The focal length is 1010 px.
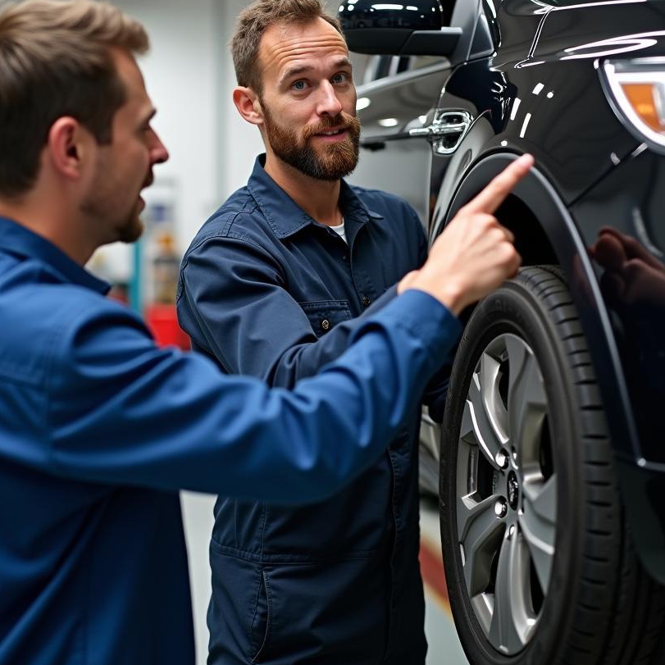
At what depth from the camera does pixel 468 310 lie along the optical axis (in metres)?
1.80

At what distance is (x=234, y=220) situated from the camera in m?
1.65

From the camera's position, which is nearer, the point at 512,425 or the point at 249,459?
the point at 249,459

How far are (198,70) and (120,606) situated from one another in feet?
34.6

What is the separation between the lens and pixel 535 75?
1.51 m

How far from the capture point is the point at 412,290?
1.11 metres

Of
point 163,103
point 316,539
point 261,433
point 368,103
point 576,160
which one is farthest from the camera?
point 163,103

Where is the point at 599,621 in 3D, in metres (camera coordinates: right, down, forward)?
(0.35, 0.38, 1.34)

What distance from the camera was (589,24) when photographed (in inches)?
57.3

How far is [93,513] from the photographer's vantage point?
1.11 m

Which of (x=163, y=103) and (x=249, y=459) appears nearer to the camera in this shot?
(x=249, y=459)

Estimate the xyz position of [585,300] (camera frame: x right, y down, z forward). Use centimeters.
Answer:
(32, -4, 130)

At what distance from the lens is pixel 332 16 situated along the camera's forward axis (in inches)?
71.7

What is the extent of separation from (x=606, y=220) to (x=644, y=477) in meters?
0.32

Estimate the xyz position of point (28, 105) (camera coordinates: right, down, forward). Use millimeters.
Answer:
(-317, -236, 1043)

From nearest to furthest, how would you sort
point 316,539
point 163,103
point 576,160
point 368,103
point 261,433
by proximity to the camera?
1. point 261,433
2. point 576,160
3. point 316,539
4. point 368,103
5. point 163,103

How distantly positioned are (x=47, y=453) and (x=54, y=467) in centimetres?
2

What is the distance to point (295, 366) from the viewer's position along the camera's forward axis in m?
1.40

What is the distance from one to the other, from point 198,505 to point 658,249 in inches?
136

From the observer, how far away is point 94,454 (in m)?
1.00

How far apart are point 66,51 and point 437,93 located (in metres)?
1.13

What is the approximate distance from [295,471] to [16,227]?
39cm
